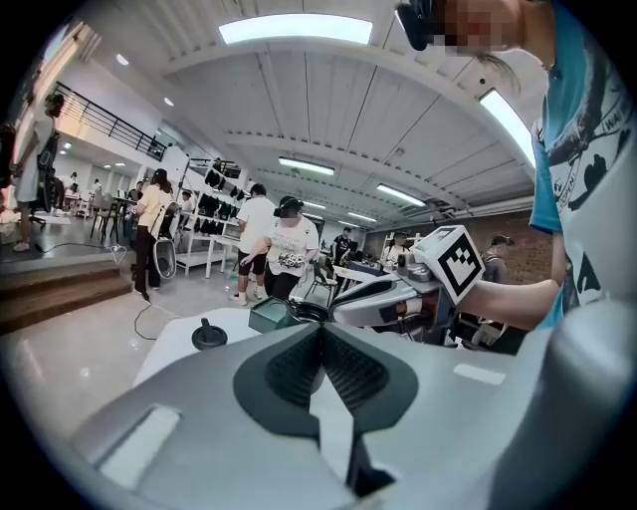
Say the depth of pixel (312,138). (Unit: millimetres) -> about 2351 mm
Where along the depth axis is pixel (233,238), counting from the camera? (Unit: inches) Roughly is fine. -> about 90 in
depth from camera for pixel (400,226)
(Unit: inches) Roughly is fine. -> about 174 in
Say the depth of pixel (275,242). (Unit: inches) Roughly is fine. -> about 54 in
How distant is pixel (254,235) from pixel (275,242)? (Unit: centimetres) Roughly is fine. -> about 44 cm
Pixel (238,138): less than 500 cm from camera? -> yes
